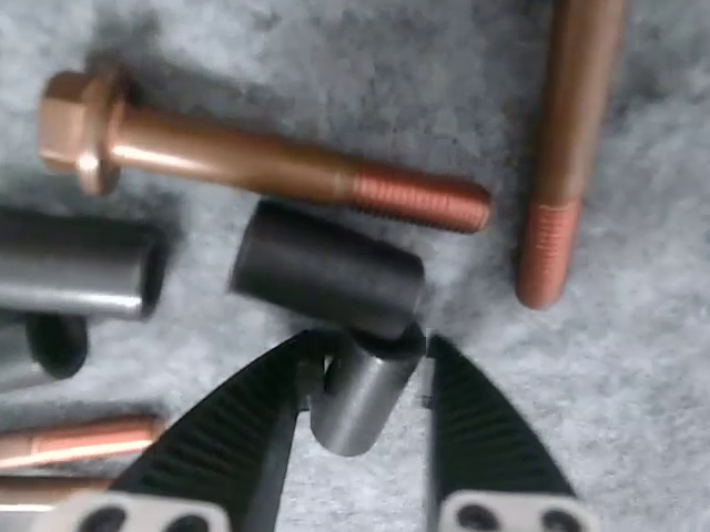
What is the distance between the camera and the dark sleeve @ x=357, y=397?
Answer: 4.2 in
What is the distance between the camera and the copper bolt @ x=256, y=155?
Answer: 3.2 in
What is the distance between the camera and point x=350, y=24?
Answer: 3.1 in
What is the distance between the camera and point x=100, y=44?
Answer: 3.1 in
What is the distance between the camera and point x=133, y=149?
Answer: 3.0 in
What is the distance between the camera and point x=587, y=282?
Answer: 4.4 in
